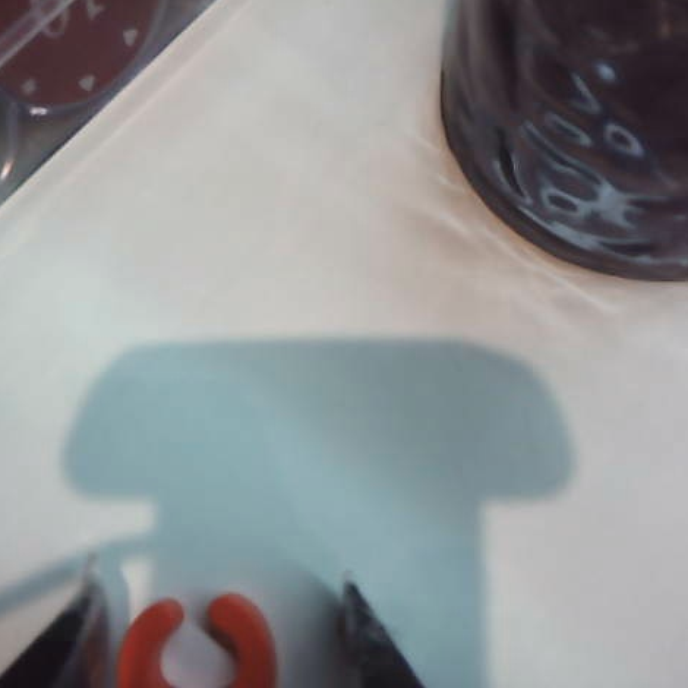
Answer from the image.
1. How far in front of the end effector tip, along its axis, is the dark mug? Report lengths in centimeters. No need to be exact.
roughly 2 cm
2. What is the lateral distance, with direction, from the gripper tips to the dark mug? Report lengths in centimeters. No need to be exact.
5 cm to the right
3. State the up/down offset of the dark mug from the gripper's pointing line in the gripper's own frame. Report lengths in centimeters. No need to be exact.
6 cm up
